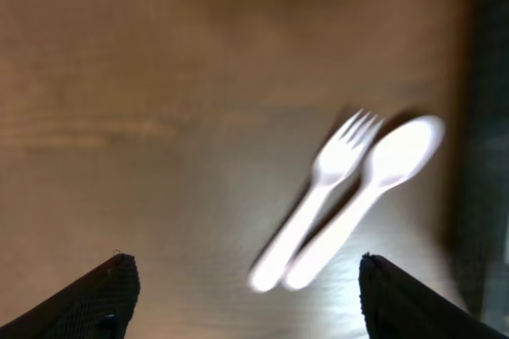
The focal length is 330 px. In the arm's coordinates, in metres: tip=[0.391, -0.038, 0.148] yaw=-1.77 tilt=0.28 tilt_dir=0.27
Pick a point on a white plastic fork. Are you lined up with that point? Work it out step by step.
White plastic fork: pixel (319, 189)
Spot straight below the gripper: (271, 157)
Gap right in the image ≈ 0.037 m
Gap up in the image ≈ -0.022 m
Image right, in the arm's axes = (cos(yaw), sin(yaw)) = (cos(-1.77), sin(-1.77)) = (-0.198, -0.980)
Image up, in the arm's axes = (-sin(yaw), cos(yaw)) = (0.980, -0.198)
Move = gap right * image right + gap up * image up = 0.037 * (-0.198, -0.980) + (-0.022) * (0.980, -0.198) = (-0.029, -0.032) m
New position = tip + move = (0.391, -0.038) + (-0.029, -0.032) = (0.362, -0.070) m
Distance to move = sqrt((-0.029)^2 + (-0.032)^2) = 0.043 m
Lined up (within 0.02 m)? 0.043 >= 0.02, so no
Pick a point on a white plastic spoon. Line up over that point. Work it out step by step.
White plastic spoon: pixel (376, 189)
Spot straight below the gripper: (271, 157)
Gap right in the image ≈ 0.076 m
Gap up in the image ≈ -0.019 m
Image right, in the arm's axes = (cos(yaw), sin(yaw)) = (cos(-1.77), sin(-1.77)) = (-0.198, -0.980)
Image up, in the arm's axes = (-sin(yaw), cos(yaw)) = (0.980, -0.198)
Move = gap right * image right + gap up * image up = 0.076 * (-0.198, -0.980) + (-0.019) * (0.980, -0.198) = (-0.034, -0.071) m
New position = tip + move = (0.391, -0.038) + (-0.034, -0.071) = (0.357, -0.109) m
Distance to move = sqrt((-0.034)^2 + (-0.071)^2) = 0.079 m
Lined up to begin with (within 0.02 m)? 0.079 >= 0.02, so no
